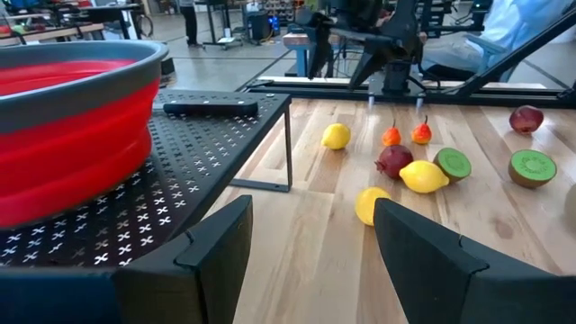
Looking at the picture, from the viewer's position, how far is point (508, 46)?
5.289ft

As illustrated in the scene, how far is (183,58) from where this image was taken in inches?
187.24

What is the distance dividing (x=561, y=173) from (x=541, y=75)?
3.866 meters

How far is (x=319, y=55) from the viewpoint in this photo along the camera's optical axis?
0.465m

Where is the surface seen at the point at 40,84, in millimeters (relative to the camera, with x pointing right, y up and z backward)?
(-213, 69, -246)

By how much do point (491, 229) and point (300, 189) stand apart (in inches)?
9.29

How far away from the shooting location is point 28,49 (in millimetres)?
243

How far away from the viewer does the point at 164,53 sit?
188 millimetres

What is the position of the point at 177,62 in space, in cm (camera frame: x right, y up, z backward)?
(-174.8, 159.9, -453.4)

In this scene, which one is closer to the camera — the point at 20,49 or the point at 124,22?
the point at 20,49

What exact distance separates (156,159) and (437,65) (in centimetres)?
207.8

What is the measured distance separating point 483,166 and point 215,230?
482 millimetres

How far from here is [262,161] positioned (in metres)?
0.486

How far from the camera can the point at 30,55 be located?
243 mm

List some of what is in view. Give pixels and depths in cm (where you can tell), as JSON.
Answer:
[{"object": "slim dark knife", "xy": [209, 107], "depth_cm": 30.7}, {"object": "fruit", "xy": [369, 206]}]

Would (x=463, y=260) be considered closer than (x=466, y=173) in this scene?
Yes

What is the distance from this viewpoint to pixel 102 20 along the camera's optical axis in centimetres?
313.0

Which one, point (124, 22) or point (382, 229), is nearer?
point (382, 229)
